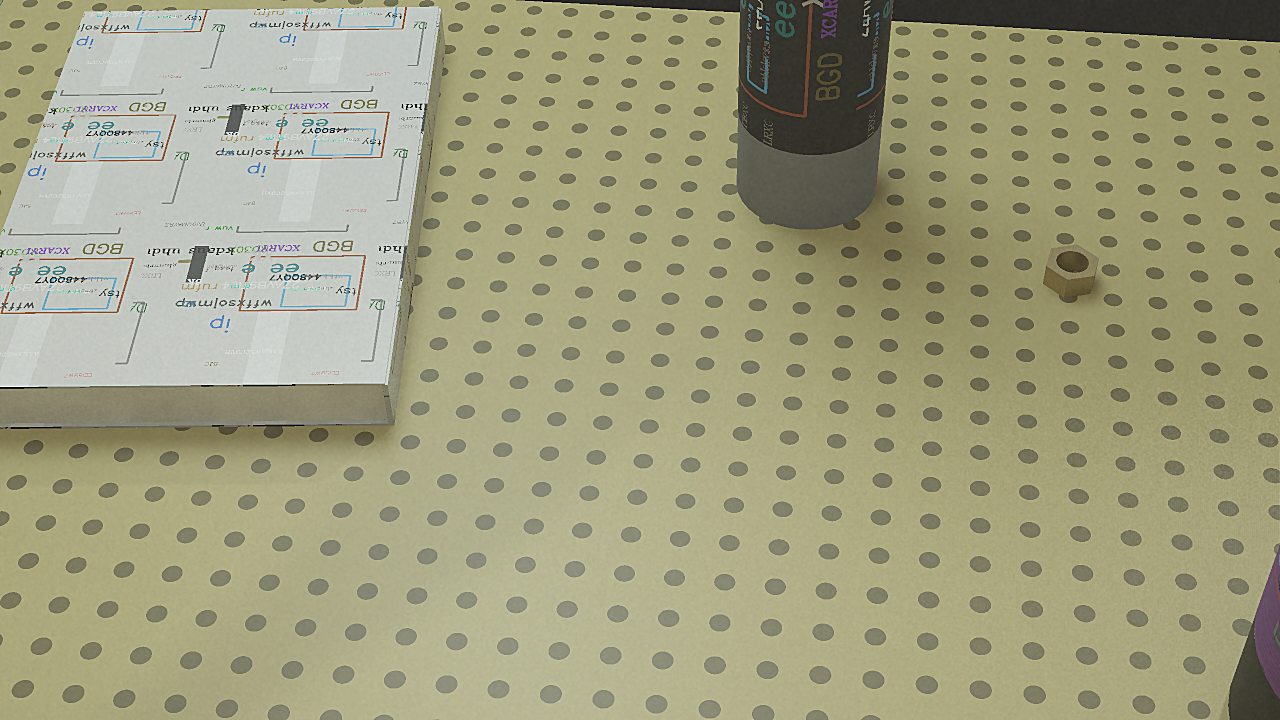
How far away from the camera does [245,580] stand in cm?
65.2

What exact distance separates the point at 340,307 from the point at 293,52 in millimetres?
172

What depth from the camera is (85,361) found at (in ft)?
2.292

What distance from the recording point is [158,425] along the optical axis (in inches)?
27.74

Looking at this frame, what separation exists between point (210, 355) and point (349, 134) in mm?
138

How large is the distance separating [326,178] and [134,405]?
132mm

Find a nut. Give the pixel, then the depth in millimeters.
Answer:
(1073, 262), 753 millimeters

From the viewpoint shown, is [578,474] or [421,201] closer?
[578,474]

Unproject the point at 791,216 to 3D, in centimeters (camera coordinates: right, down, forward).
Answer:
(6.3, -6.0, 77.4)

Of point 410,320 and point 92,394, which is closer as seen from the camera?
point 92,394

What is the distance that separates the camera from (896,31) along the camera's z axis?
34.47 inches

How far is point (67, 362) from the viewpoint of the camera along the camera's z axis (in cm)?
69.8

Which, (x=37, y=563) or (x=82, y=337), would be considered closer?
(x=37, y=563)

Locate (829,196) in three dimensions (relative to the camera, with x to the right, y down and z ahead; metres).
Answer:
(0.078, -0.067, 0.765)

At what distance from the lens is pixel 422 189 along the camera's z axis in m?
0.789

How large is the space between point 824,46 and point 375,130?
0.665 feet

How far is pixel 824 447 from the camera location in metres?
0.691

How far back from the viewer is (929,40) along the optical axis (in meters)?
0.870
